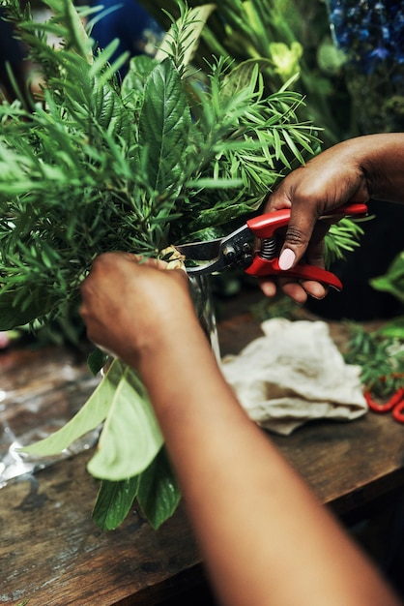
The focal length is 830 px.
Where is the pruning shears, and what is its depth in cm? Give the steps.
Pixel: (266, 252)
Opposite edges: (187, 257), (364, 215)
Size in the image = sqrt((364 - 187)^2 + (257 - 215)^2) = 182 px
Physical size: about 20.2 cm
Distance from the camera = focal length * physical size / size in the image = 830 * 20.2 / 182 = 92.1 cm
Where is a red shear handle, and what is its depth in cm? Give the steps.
Pixel: (283, 219)
Opposite edges: (248, 227), (366, 207)
Size in the image = sqrt((366 - 248)^2 + (227 - 207)^2) = 120 px
Physical size: about 13.0 cm
Distance from the camera = focal length * physical size / size in the image = 830 * 13.0 / 120 = 89.9 cm
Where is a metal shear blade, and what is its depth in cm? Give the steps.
Pixel: (220, 252)
Opposite edges: (187, 258), (251, 244)
Size in the image = sqrt((251 - 187)^2 + (258 - 244)^2) = 66 px
Physical size: about 7.2 cm
Distance from the camera = focal length * physical size / size in the image = 830 * 7.2 / 66 = 90.5 cm
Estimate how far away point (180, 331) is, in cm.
74.1
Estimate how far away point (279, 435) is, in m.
1.12
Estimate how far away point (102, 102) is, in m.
0.83
